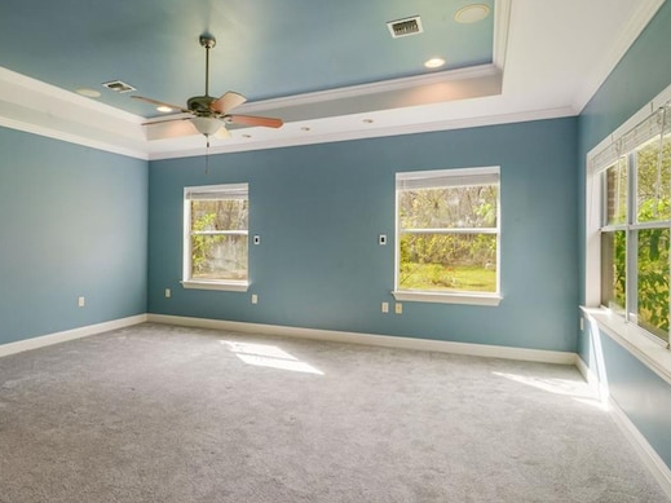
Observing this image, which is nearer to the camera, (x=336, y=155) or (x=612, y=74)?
(x=612, y=74)

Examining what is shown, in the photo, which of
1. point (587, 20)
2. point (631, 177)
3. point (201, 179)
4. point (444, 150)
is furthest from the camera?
point (201, 179)

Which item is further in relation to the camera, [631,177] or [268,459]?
[631,177]

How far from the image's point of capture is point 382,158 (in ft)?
16.2

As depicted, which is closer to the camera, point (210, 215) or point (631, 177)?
point (631, 177)

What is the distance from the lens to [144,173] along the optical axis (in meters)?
6.13

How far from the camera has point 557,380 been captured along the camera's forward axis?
3.82 meters

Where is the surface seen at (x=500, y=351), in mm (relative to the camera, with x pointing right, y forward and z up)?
(1696, 4516, -1022)

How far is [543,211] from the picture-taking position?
4.36 meters

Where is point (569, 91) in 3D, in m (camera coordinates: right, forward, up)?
(1.99, 3.73, 1.37)

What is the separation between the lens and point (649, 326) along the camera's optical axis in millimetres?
2773

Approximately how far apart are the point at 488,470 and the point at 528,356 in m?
2.33

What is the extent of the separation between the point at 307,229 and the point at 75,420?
3.18 meters

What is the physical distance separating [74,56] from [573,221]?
471cm

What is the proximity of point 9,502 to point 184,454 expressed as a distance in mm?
820

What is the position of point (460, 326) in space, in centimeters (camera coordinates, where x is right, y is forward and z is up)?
(133, 466, -80)

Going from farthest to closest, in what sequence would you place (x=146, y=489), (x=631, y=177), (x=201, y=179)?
1. (x=201, y=179)
2. (x=631, y=177)
3. (x=146, y=489)

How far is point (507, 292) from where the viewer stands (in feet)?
14.8

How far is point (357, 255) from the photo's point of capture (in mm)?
5087

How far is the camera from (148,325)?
19.4 ft

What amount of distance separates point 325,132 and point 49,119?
295cm

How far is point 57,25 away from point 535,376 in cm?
473

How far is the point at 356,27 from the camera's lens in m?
3.04
